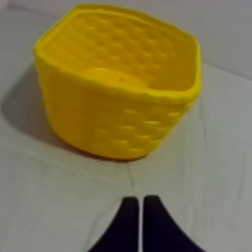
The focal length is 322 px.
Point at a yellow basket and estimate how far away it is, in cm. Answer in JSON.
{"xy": [107, 116], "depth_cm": 32.8}
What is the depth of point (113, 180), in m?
0.369
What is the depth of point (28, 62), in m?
0.497
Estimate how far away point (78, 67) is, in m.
0.479
